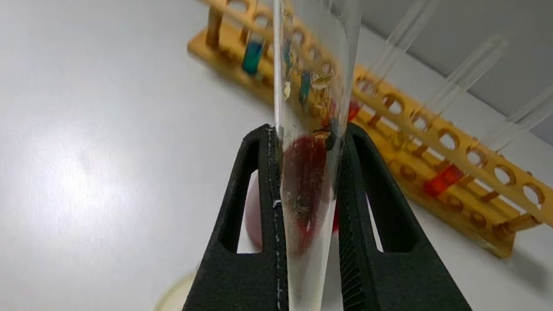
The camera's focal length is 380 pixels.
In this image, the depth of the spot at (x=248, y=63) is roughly 408 millimetres.
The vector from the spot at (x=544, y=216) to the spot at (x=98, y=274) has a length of 375 millimetres.
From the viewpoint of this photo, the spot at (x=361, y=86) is 355 millimetres away.
